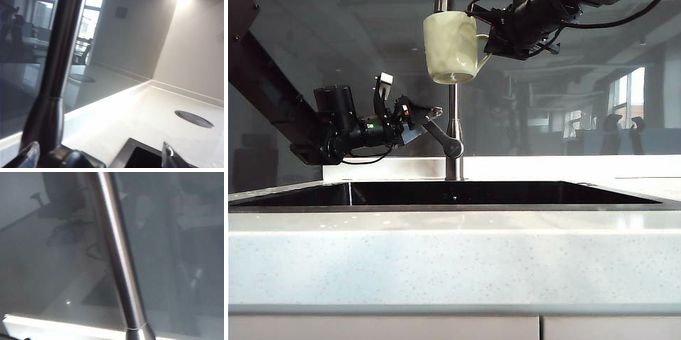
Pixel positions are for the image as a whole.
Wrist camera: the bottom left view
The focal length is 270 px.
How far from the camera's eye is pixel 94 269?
1.249ft

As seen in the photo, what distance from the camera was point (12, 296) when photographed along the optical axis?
49.6 centimetres

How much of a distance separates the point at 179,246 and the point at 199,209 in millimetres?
48

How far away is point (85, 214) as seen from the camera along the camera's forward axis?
0.34 metres

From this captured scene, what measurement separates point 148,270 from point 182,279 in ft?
0.14

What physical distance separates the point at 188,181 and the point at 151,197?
0.04 meters

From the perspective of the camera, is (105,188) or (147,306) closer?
(105,188)

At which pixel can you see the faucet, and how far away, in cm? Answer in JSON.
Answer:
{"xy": [114, 257], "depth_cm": 25.8}

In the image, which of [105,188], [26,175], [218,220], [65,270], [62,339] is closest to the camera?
[105,188]

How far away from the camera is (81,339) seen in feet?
1.45

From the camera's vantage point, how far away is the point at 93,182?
9.08 inches

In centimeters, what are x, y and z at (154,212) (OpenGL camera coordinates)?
(4.6, 4.7, -30.1)

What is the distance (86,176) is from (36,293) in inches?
11.26

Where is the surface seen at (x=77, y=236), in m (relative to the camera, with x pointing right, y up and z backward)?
(-0.046, 0.026, -0.366)

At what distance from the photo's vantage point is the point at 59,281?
16.71 inches

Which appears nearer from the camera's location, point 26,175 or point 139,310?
point 139,310

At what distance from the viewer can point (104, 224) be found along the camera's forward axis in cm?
24.6

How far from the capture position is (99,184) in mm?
231
